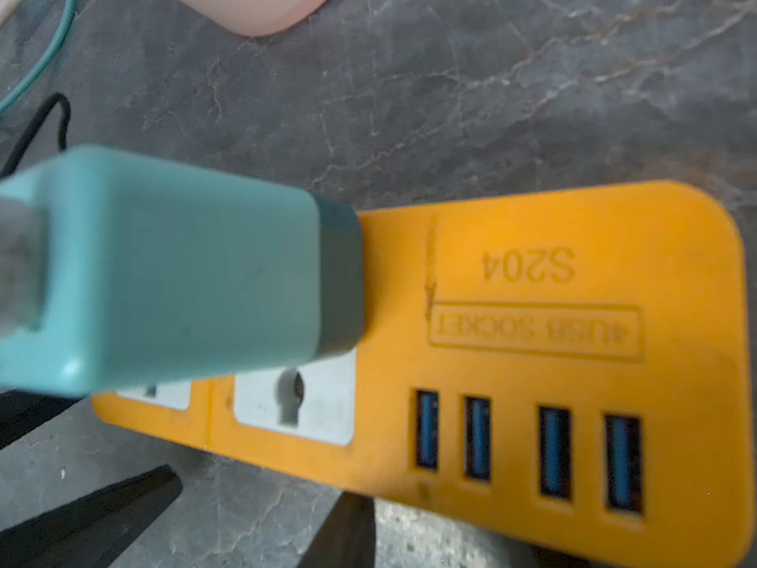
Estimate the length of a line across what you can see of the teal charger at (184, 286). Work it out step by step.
True size ~ 4.4 cm
Edge pixels: (43, 265), (364, 314)
Apparent size = sqrt((364 - 43)**2 + (314 - 265)**2) = 325 px
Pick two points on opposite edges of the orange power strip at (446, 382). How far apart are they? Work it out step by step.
True size ~ 4.9 cm
Edge pixels: (412, 504), (498, 199)
Apparent size = sqrt((498 - 412)**2 + (504 - 199)**2) = 317 px
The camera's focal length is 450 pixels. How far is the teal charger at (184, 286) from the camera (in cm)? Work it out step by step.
Distance from the camera = focal length * true size / apparent size = 450 * 4.4 / 325 = 6.1 cm
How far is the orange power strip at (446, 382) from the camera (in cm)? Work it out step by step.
Distance from the camera = focal length * true size / apparent size = 450 * 4.9 / 317 = 7.0 cm
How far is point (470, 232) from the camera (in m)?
0.07
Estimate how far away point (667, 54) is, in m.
0.09
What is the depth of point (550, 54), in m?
0.10
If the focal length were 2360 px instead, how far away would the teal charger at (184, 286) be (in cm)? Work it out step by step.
Distance from the camera = focal length * true size / apparent size = 2360 * 4.4 / 325 = 32.0 cm
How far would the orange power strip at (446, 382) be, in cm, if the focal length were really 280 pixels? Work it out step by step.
Distance from the camera = focal length * true size / apparent size = 280 * 4.9 / 317 = 4.3 cm
